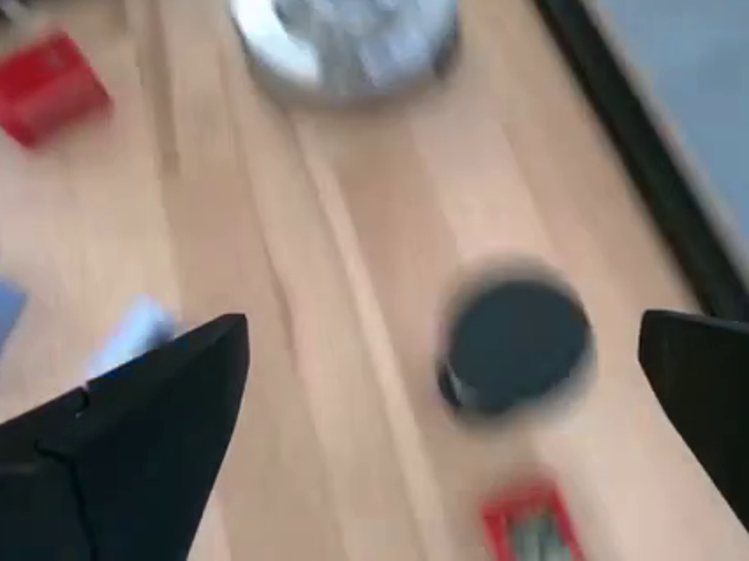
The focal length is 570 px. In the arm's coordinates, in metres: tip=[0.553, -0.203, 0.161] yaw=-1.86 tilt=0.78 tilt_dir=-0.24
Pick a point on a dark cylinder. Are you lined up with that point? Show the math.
Dark cylinder: pixel (515, 346)
Where the gripper would land if lowered straight down: (439, 430)
Error right in the picture ≈ 0.023 m
Error up in the picture ≈ 0.015 m
Picture right, in the arm's axes = (cos(yaw), sin(yaw)) = (cos(-1.86), sin(-1.86)) = (-0.285, -0.958)
Picture up, in the arm's axes = (-sin(yaw), cos(yaw)) = (0.958, -0.285)
Move = error right * picture right + error up * picture up = 0.023 * (-0.285, -0.958) + 0.015 * (0.958, -0.285) = (0.008, -0.026) m
Goal = tip + move = (0.553, -0.203) + (0.008, -0.026) = (0.561, -0.229) m
Length of the move = sqrt(0.008^2 + (-0.026)^2) = 0.027 m
Lined up (within 0.02 m)? 0.027 >= 0.02, so no
